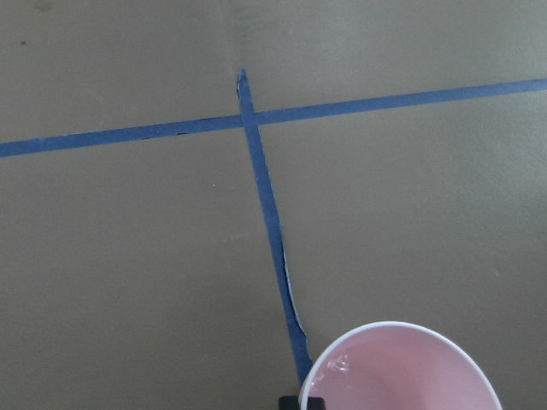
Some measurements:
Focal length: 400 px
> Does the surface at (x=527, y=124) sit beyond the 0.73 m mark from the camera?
no
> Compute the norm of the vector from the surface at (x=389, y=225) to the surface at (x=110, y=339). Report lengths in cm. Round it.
About 18 cm.
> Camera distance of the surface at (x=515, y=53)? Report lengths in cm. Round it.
33 cm or so.
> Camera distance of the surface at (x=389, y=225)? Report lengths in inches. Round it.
I'd estimate 10 in.
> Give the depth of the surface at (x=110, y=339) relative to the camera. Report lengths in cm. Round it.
Approximately 22 cm.
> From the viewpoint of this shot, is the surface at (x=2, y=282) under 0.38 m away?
yes
